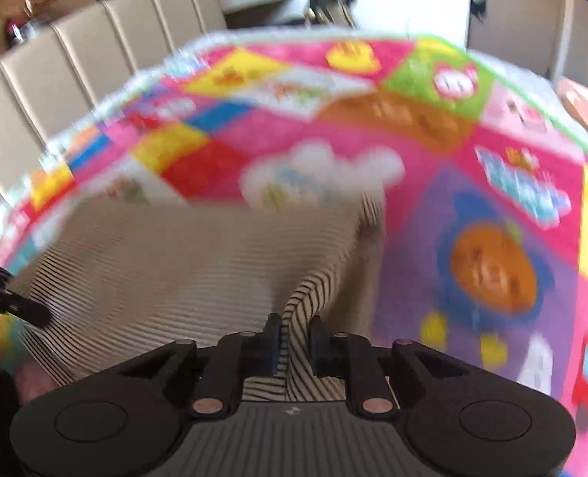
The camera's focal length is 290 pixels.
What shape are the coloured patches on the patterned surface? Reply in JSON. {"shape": "rectangular"}
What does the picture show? A crumpled, finely striped grey-beige cloth lies on a brightly coloured patterned surface, with black gripper jaws in front of it.
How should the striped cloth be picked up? Pinch a raised fold of the fabric gently and lift it slowly.
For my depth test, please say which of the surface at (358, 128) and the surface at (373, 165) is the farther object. The surface at (358, 128)
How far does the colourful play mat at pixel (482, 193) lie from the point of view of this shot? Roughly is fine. 0.24 m
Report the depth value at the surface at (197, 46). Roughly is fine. 0.79 m
